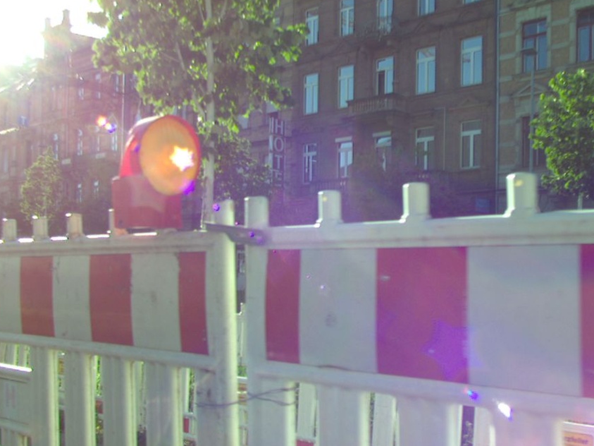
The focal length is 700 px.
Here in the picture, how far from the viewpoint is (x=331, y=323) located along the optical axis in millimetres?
15275

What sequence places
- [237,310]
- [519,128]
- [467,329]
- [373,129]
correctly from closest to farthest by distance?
[467,329]
[237,310]
[519,128]
[373,129]

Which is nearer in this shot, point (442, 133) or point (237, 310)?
point (237, 310)

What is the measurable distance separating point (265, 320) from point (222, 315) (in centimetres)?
126

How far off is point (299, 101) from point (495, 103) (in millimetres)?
25864

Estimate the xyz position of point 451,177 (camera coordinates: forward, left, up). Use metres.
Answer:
(31.99, -6.96, 1.96)

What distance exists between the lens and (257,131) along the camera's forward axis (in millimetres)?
40158

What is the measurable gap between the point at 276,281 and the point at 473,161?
48.2 ft

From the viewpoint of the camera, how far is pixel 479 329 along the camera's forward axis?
13.1 metres

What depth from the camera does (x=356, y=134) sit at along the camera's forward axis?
3482 cm

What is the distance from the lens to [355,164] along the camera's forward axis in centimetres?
2902

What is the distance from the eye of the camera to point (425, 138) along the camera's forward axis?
33.2 meters

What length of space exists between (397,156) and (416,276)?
769 centimetres

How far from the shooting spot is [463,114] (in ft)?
104

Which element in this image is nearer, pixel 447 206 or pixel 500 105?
pixel 447 206

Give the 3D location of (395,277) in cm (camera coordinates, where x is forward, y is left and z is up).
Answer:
(3359, -470, -256)

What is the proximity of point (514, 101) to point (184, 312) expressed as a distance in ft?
60.3

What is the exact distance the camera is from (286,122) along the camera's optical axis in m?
38.7

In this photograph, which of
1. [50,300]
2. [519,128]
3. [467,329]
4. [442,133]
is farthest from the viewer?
[442,133]

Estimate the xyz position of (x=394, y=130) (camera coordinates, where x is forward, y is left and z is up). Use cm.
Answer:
(3331, -459, 418)

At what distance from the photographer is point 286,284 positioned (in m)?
37.5

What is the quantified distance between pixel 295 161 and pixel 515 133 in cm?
1231

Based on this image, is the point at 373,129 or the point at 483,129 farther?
the point at 373,129
